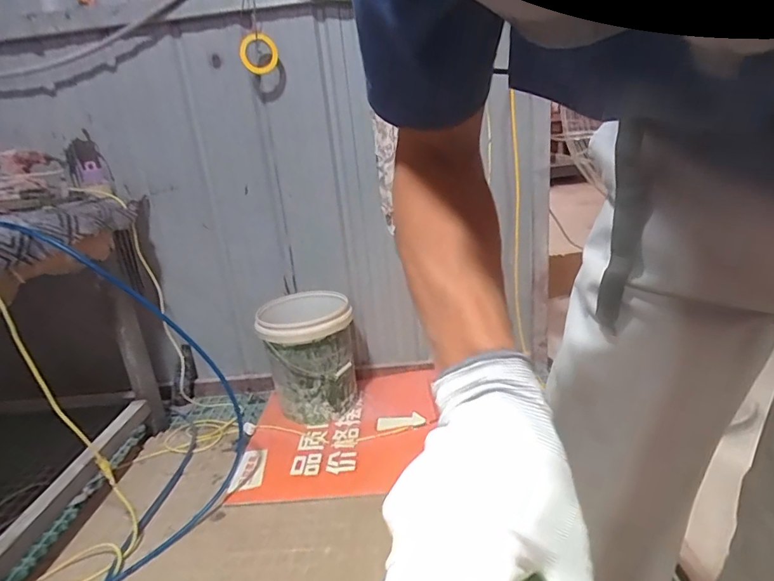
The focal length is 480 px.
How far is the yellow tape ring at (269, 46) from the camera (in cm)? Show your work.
Opposite edges: (259, 31), (259, 76)
Real span ≈ 13.4 cm
Apparent span = 76 - 31 = 45 px
Distance from the camera = focal length · real span / apparent span = 480 · 13.4 / 45 = 142.9 cm
